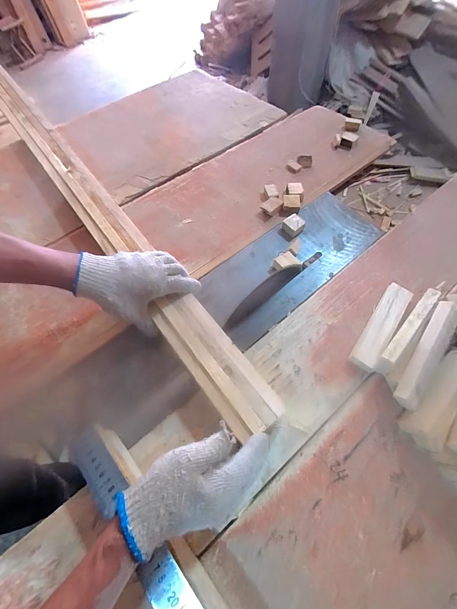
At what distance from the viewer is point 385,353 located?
38.8 centimetres

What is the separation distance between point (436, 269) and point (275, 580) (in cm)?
52.2

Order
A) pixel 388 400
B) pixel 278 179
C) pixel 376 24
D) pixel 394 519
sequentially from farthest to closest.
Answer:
1. pixel 376 24
2. pixel 278 179
3. pixel 388 400
4. pixel 394 519

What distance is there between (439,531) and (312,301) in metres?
0.327

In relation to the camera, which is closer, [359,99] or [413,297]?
[413,297]

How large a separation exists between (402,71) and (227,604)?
2.496 meters

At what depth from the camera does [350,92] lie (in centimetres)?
176.3

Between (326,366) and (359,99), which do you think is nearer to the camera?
(326,366)

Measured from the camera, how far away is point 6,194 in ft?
2.111

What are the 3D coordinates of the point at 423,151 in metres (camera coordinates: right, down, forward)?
(1.165, -0.915, 1.712)

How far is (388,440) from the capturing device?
14.76 inches

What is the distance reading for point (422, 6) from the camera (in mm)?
1474

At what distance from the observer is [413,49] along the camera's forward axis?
5.454 ft

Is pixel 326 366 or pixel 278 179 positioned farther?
pixel 278 179

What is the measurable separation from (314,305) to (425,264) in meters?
0.224

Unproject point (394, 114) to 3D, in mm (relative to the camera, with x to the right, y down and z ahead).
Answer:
(1003, -1150, 1735)

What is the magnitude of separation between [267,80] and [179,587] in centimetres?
264.1

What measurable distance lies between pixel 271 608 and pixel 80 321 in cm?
44.7

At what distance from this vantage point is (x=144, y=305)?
1.375 ft

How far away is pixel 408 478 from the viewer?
14.02 inches

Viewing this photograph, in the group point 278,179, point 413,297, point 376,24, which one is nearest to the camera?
point 413,297

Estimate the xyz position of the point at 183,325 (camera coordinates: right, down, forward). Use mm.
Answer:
(-65, 30, 413)

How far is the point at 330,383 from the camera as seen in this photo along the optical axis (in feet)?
1.365
